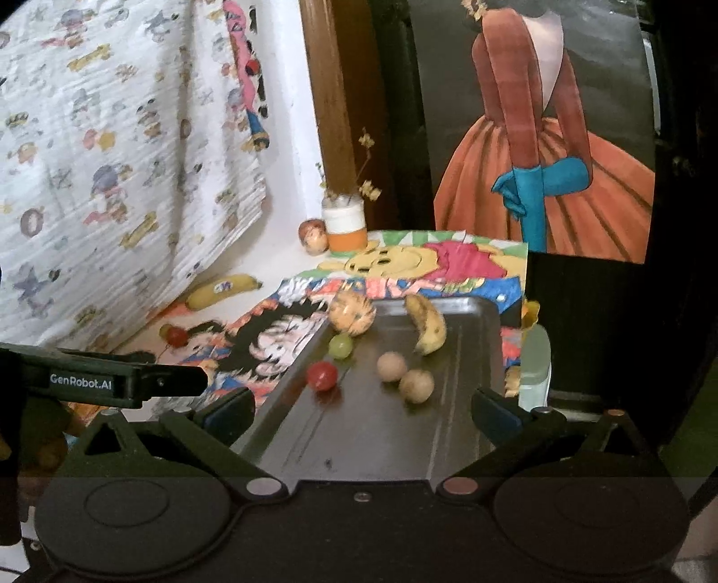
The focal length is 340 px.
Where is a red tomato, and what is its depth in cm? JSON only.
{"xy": [322, 376], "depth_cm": 30.3}
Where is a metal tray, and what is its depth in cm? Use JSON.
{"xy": [385, 430], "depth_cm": 25.8}
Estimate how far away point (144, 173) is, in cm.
37.8
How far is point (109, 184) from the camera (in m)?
0.334
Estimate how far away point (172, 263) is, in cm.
46.5
